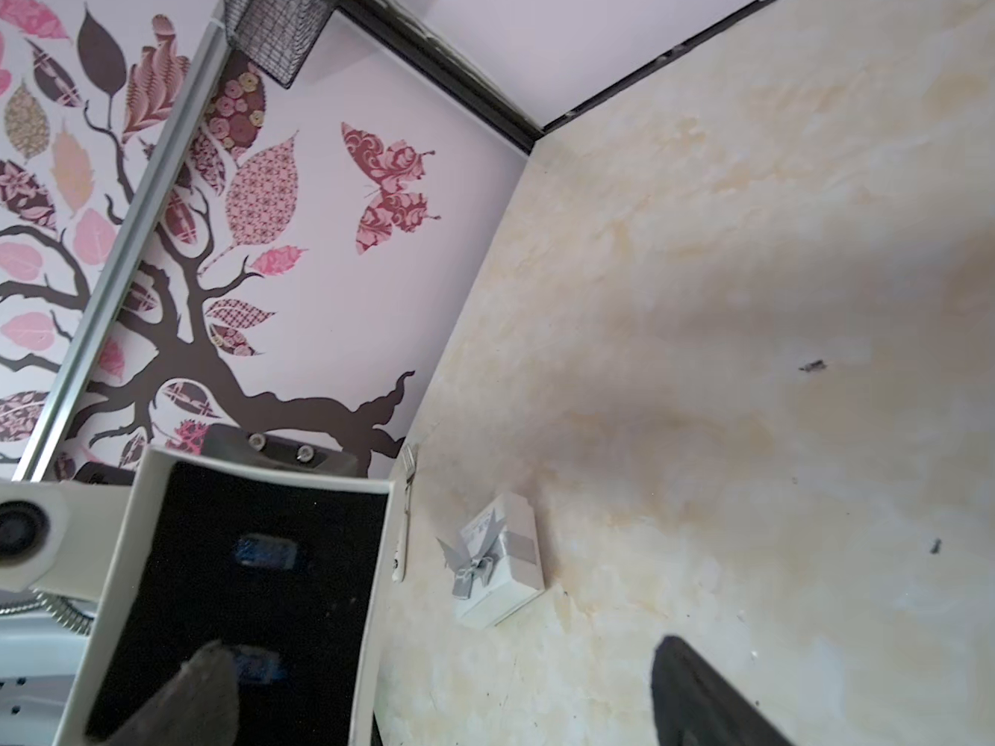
[INFO] the silver ribbon bow at [471, 567] camera depth: 40 cm
[INFO] fingers to the ribboned white box at [516, 583] forward along the approach axis: 20 cm
[INFO] required lateral move for the silver ribbon bow at [471, 567]: right
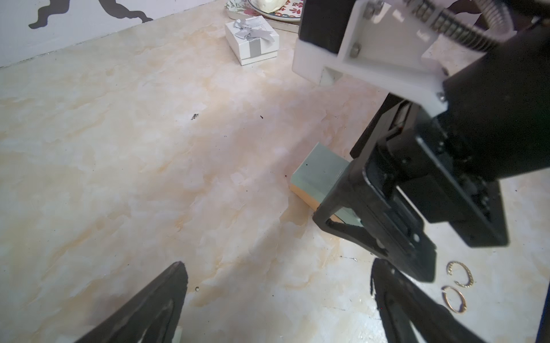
[INFO] the white ribboned box at [253, 49] camera depth: 33 cm
[INFO] required lateral move for the white ribboned box at [253, 49]: left
